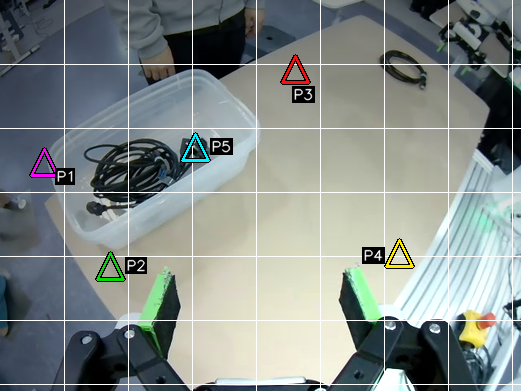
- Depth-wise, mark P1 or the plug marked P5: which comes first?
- the plug marked P5
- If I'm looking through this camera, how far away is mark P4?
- 51.2 cm
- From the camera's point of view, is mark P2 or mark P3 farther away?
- mark P3
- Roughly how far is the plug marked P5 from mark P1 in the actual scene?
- 160.0 cm
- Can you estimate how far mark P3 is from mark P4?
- 51.7 cm
